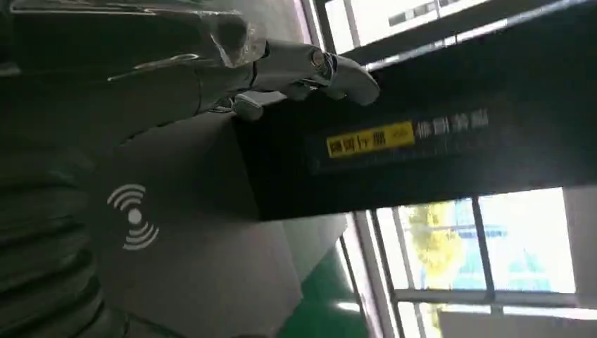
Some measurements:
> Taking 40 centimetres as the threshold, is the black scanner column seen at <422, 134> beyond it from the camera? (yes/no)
No.
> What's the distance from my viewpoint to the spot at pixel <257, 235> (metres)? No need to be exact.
About 0.42 metres.
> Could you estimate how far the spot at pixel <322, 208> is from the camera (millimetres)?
About 377 millimetres.
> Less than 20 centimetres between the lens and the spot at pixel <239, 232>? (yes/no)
No.
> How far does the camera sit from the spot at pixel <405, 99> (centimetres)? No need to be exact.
About 30 centimetres.
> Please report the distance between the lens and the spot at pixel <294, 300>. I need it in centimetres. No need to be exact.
About 47 centimetres.
